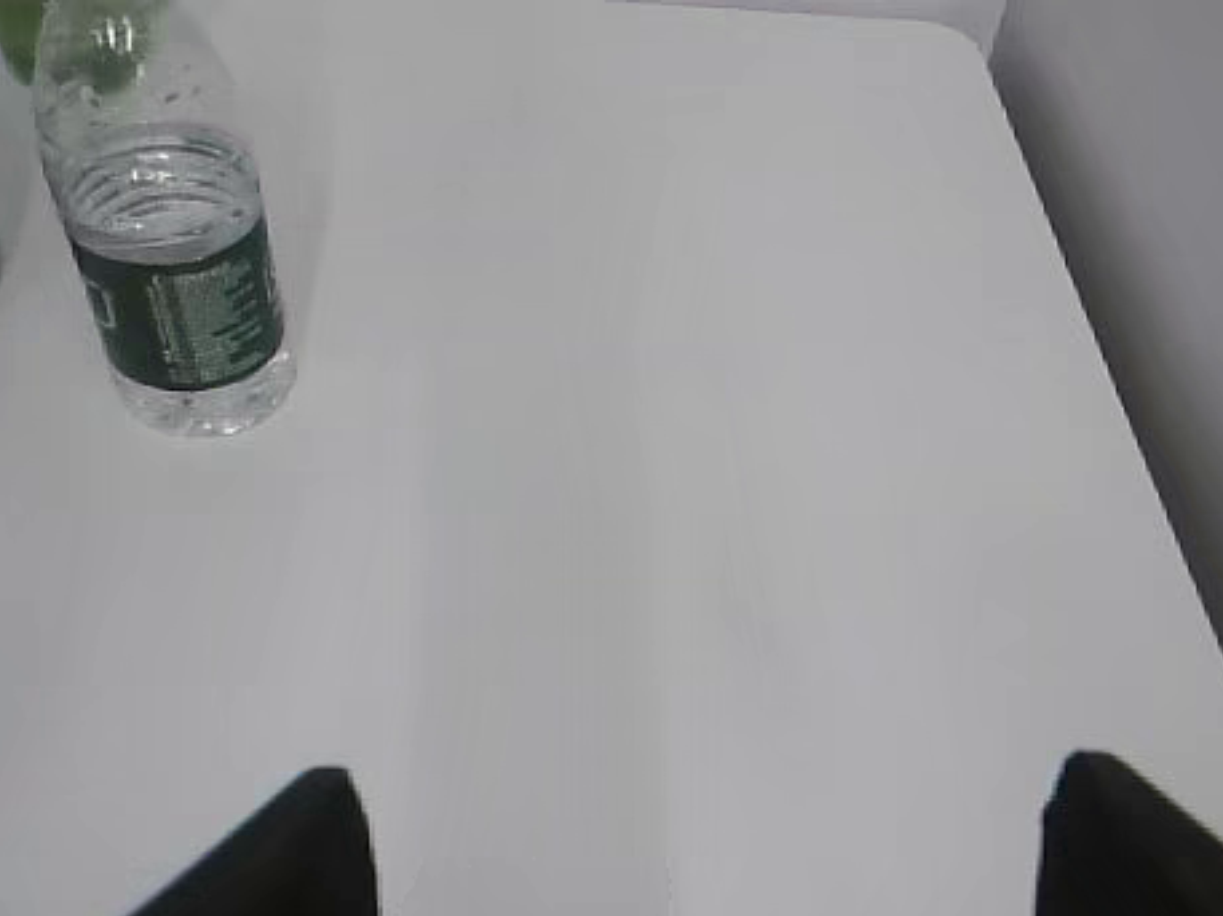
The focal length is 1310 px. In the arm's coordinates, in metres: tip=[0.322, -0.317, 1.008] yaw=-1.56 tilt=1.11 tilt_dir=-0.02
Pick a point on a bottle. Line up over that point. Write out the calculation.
Bottle: at (145, 154)
Spot straight below the gripper: below the image
Error right in the image ≈ -0.145 m
Error up in the image ≈ 0.272 m
Image right, in the arm's axes = (cos(yaw), sin(yaw)) = (cos(-1.56), sin(-1.56)) = (0.011, -1.000)
Image up, in the arm's axes = (-sin(yaw), cos(yaw)) = (1.000, 0.011)
Move = error right * image right + error up * image up = -0.145 * (0.011, -1.000) + 0.272 * (1.000, 0.011) = (0.270, 0.148) m
New position = tip + move = (0.322, -0.317) + (0.270, 0.148) = (0.592, -0.169) m
Distance to move = sqrt(0.270^2 + 0.148^2) = 0.308 m
Lined up to begin with (within 0.02 m)? 0.308 >= 0.02, so no
